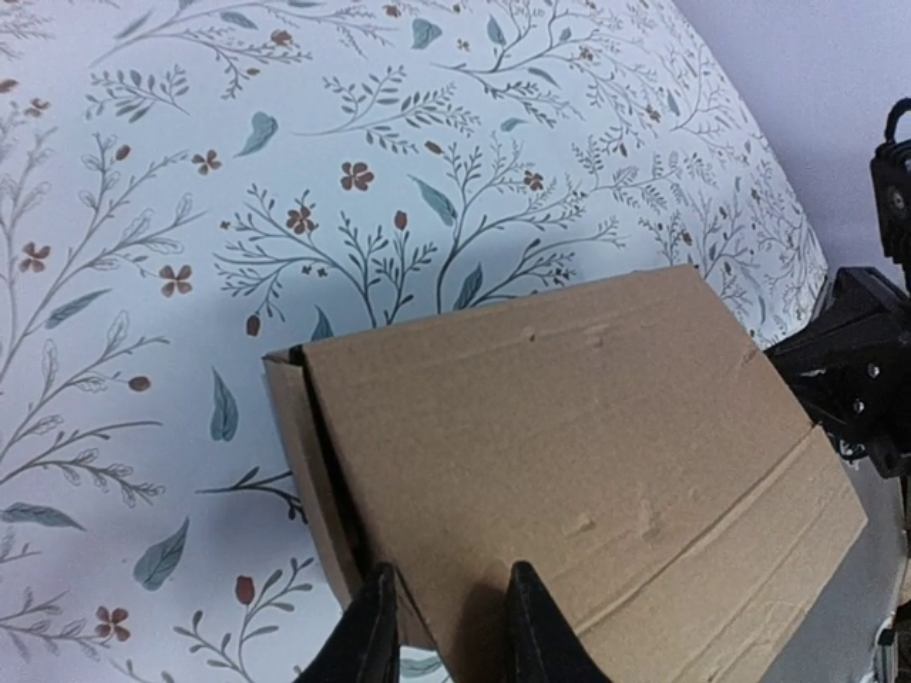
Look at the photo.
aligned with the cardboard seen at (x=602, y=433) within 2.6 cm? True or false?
false
